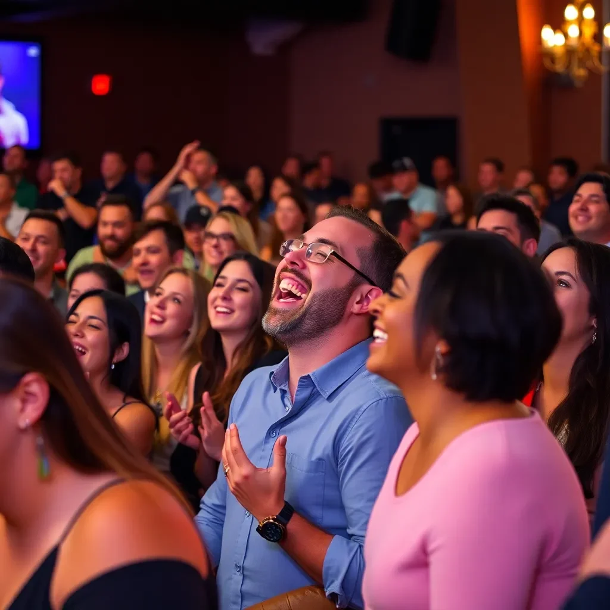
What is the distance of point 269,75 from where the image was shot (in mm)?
12391

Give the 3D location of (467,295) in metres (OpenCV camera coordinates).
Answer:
(0.22, -0.01, 1.32)

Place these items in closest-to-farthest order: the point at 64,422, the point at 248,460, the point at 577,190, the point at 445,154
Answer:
the point at 64,422, the point at 248,460, the point at 577,190, the point at 445,154

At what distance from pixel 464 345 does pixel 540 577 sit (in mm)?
333

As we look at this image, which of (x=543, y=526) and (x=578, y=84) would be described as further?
(x=578, y=84)

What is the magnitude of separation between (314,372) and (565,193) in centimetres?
702

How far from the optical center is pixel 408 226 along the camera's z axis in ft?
19.8

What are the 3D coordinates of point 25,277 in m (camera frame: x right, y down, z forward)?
(-0.80, -0.08, 2.77)

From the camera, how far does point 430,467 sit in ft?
4.56

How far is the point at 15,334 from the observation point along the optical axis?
1.17 meters

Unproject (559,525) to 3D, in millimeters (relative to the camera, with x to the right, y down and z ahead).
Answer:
(338, 293, 1279)

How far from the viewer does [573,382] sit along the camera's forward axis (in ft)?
7.73

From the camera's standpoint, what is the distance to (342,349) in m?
2.16

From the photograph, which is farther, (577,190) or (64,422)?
(577,190)

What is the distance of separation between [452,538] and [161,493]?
1.26 feet

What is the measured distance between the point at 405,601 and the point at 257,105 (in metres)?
11.5

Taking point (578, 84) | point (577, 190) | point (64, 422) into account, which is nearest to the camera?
point (64, 422)

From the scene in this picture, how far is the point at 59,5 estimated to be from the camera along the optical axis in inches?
378

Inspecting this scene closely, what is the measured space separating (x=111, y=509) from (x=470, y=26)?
908 cm

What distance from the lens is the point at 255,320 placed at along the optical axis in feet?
11.3

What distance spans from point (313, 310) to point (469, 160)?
8.24m

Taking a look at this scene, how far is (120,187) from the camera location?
826cm

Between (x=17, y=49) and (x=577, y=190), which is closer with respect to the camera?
(x=577, y=190)
